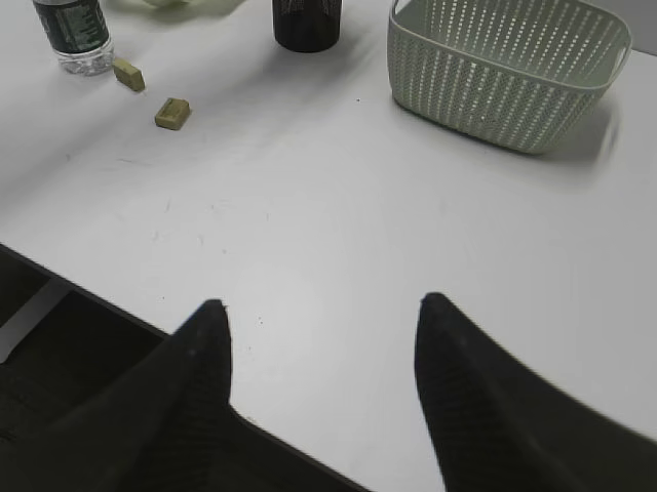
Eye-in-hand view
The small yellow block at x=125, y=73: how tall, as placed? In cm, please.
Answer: 2.1 cm.
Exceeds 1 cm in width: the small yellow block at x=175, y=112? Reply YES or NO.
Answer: YES.
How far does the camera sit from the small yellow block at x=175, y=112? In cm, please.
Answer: 48.4 cm.
